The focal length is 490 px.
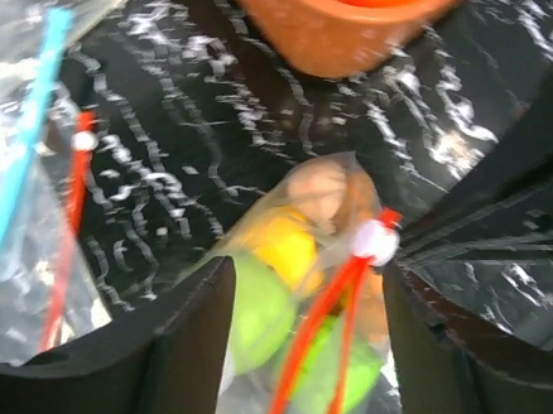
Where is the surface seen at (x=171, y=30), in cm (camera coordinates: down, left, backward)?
(-16.1, 9.6, -45.7)

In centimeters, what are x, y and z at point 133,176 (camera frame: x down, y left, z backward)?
(-2.7, 12.5, -44.3)

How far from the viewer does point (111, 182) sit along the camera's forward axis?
44.2 centimetres

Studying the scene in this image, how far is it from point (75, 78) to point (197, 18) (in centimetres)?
12.2

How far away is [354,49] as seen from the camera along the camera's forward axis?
35.9 cm

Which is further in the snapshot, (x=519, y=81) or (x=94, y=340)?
(x=519, y=81)

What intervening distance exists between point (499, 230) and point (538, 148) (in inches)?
1.29

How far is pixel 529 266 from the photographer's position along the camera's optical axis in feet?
1.485

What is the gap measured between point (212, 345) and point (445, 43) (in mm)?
437

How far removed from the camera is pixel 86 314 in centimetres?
42.9

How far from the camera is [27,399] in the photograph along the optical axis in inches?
1.90

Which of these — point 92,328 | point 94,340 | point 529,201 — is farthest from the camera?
point 92,328

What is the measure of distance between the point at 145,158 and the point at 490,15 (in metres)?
0.362

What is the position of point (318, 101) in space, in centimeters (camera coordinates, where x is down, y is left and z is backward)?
(-9.8, -4.0, -45.8)

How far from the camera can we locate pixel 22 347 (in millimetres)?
424

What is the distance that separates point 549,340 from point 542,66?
271mm

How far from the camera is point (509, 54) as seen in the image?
0.471 meters

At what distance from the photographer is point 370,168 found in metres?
0.454

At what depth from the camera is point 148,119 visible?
0.449 metres

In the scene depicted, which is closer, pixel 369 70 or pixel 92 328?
pixel 92 328

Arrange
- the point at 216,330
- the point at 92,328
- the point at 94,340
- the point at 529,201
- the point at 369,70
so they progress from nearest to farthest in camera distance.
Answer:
the point at 94,340 → the point at 216,330 → the point at 529,201 → the point at 92,328 → the point at 369,70

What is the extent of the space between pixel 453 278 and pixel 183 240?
24.9cm
